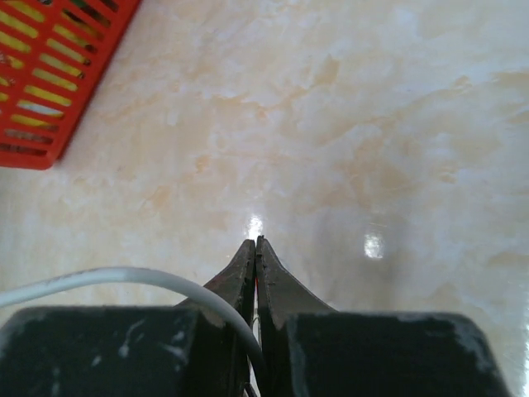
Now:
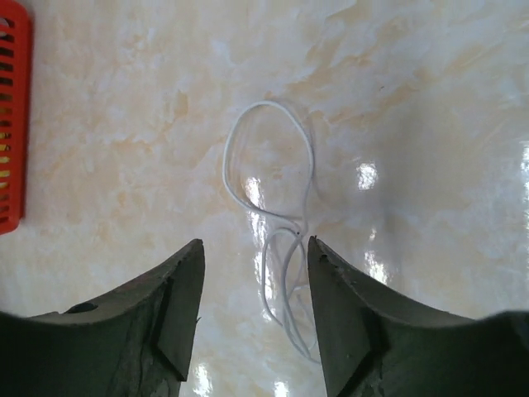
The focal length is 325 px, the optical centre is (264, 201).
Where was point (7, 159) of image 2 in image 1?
[75, 87]
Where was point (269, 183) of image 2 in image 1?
[432, 185]
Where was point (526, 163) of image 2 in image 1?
out of view
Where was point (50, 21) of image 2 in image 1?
out of view
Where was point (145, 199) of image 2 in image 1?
[235, 170]
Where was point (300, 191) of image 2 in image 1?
[479, 204]
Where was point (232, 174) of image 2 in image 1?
[377, 165]
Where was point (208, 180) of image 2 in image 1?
[338, 165]
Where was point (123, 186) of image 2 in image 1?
[210, 149]
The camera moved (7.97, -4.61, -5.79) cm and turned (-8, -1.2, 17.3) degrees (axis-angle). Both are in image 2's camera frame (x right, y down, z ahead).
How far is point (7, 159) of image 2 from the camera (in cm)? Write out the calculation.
Same point in image 1: (75, 87)
Lens distortion: small
Without the rotation = (75, 87) rotated by (8, 1.2, -17.3) degrees = (42, 100)
Shift in y = 100 - 159 = -59 px
Pixels from centre = 100 - 201 = -101 px
Depth = (focal length × move down - pixels from centre × move ahead) / shift = (325 × (-4.61) - (-101) × (-5.79)) / (-59) = (-1498.25 - 584.79) / (-59) = -2083.04 / (-59) = 35.3 cm
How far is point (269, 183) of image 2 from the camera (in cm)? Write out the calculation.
Same point in image 1: (432, 185)
Lens distortion: small
Without the rotation = (432, 185) rotated by (8, 1.2, -17.3) degrees = (426, 86)
Shift in x = 426 - 269 = 157 px
Pixels from centre = 426 - 264 = 162 px
Depth = (focal length × move right - pixels from centre × move ahead) / shift = (325 × 7.97 - 162 × (-5.79)) / 157 = (2590.25 - (-937.98)) / 157 = 3528.23 / 157 = 22.5 cm
